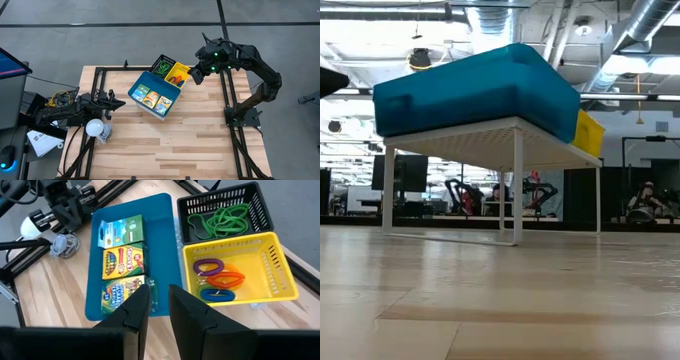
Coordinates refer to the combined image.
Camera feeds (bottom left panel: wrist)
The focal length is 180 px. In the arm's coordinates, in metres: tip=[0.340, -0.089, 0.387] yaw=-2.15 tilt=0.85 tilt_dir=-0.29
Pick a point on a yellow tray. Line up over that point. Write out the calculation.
Yellow tray: pixel (275, 265)
Spot straight below the gripper: (194, 332)
Offset right in the image ≈ 0.151 m
Offset up in the image ≈ 0.090 m
Image right, in the arm's axes = (cos(yaw), sin(yaw)) = (cos(-2.15), sin(-2.15)) = (-0.547, -0.837)
Image up, in the arm's axes = (-sin(yaw), cos(yaw)) = (0.837, -0.547)
Move = offset right · image right + offset up · image up = 0.151 · (-0.547, -0.837) + 0.090 · (0.837, -0.547) = (-0.007, -0.176) m
Target = tip + move = (0.340, -0.089) + (-0.007, -0.176) = (0.333, -0.265) m
Distance to move = √((-0.007)² + (-0.176)²) = 0.176 m
Lined up to begin with (within 0.02 m)? 0.176 ≥ 0.02, so no
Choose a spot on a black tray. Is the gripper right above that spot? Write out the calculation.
Black tray: pixel (208, 197)
Spot straight below the gripper: (194, 332)
Offset right in the image ≈ 0.067 m
Offset up in the image ≈ 0.250 m
Image right, in the arm's axes = (cos(yaw), sin(yaw)) = (cos(-2.15), sin(-2.15)) = (-0.547, -0.837)
Image up, in the arm's axes = (-sin(yaw), cos(yaw)) = (0.837, -0.547)
Move = offset right · image right + offset up · image up = 0.067 · (-0.547, -0.837) + 0.250 · (0.837, -0.547) = (0.173, -0.193) m
Target = tip + move = (0.340, -0.089) + (0.173, -0.193) = (0.513, -0.282) m
Distance to move = √(0.173² + (-0.193)²) = 0.259 m
Lined up (within 0.02 m)? 0.259 ≥ 0.02, so no
